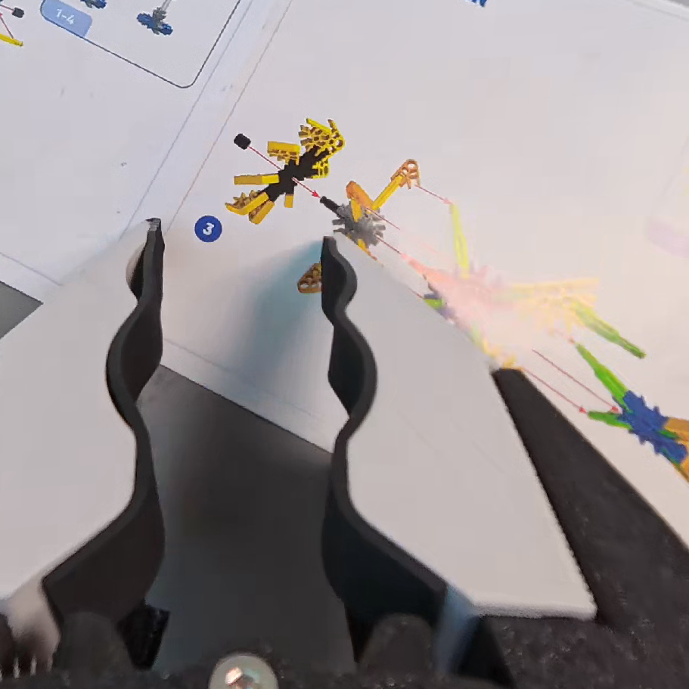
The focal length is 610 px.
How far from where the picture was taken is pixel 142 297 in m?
0.11

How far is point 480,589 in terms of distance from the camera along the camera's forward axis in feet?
0.23

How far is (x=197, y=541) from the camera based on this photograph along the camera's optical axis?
5.54 inches

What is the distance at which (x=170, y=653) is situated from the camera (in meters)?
0.14

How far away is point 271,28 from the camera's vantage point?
0.15 m

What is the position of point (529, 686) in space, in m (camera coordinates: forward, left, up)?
(0.062, -0.016, -0.031)

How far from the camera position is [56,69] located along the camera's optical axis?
0.462ft

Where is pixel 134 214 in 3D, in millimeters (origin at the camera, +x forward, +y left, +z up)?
(142, 53, 33)

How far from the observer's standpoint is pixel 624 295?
158 mm

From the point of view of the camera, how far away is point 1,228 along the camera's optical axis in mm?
134

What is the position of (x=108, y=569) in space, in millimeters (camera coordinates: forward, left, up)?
(68, 27, -25)

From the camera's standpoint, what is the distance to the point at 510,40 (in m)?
0.16
